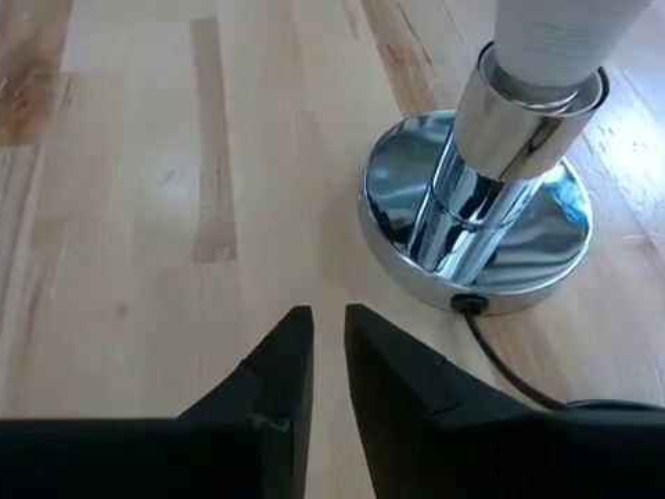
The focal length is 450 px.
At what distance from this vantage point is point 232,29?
267 mm

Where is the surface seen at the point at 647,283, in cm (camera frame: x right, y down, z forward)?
(13.4, 1.4, 20.1)

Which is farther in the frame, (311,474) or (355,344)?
(311,474)

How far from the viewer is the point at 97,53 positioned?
0.251 meters

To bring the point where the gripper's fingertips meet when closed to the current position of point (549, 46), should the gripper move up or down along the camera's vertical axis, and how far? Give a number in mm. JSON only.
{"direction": "up", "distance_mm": 68}

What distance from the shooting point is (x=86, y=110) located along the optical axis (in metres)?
0.229

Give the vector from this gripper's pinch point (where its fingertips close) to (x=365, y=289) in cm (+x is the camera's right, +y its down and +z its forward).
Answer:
(1.1, -0.1, 8.1)

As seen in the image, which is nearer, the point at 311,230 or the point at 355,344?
the point at 355,344

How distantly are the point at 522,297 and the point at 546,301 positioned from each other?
0.020m

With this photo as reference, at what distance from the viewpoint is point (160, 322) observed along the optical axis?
0.579ft

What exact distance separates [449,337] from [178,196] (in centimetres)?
13.5

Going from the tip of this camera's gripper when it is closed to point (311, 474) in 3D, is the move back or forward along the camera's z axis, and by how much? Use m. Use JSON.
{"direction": "forward", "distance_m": 0.045}

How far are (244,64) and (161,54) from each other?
1.95 inches

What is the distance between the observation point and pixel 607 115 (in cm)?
25.0

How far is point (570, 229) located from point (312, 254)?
0.106 meters

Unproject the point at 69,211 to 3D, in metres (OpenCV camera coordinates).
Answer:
(-0.121, -0.018, 0.198)

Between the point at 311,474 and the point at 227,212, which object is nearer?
the point at 311,474

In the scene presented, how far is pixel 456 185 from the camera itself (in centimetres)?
16.3

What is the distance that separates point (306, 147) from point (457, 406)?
0.593 feet

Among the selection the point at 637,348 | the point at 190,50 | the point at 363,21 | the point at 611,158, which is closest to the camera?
the point at 637,348

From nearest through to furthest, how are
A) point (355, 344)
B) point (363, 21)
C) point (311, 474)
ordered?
point (355, 344), point (311, 474), point (363, 21)

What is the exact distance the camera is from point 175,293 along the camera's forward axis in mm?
183

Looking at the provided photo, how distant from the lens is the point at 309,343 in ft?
0.276

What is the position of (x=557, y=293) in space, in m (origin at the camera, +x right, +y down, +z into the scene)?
(0.094, 0.018, 0.196)

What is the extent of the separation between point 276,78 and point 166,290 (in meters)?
0.135

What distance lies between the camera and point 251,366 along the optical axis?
7.2 cm

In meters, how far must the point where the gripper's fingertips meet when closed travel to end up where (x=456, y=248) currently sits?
0.083
